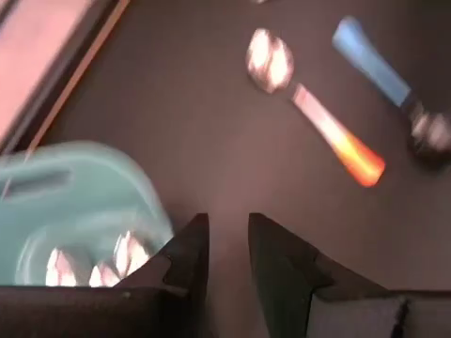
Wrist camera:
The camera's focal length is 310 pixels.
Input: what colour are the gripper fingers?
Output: black
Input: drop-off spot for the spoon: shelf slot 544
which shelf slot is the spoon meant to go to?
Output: slot 544
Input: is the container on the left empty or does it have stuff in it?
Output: it has a few shiny things in it.
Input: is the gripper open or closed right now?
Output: it's open, with a gap between the two fingers.
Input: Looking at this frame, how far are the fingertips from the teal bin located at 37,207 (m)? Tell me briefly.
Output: 0.195 m from the fingertips.
